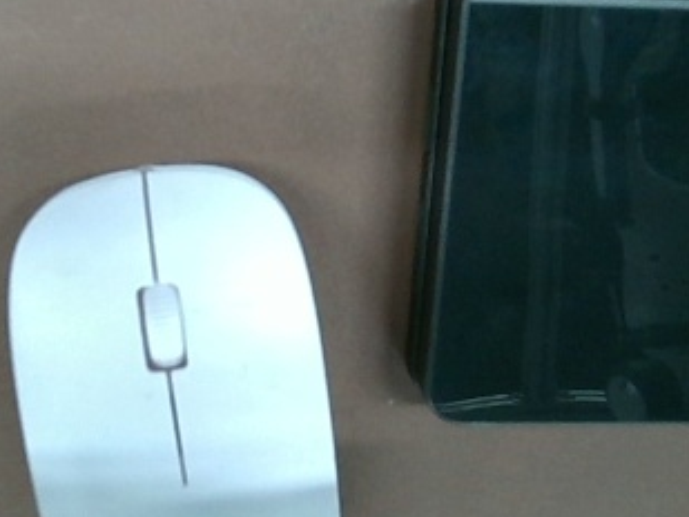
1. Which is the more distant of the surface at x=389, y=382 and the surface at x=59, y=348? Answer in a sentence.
Comparing how far the surface at x=389, y=382 and the surface at x=59, y=348 are from the camera, the farther is the surface at x=389, y=382.
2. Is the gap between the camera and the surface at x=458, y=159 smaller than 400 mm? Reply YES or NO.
YES
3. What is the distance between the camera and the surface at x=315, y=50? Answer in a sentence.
The surface at x=315, y=50 appears at a camera distance of 163 mm.
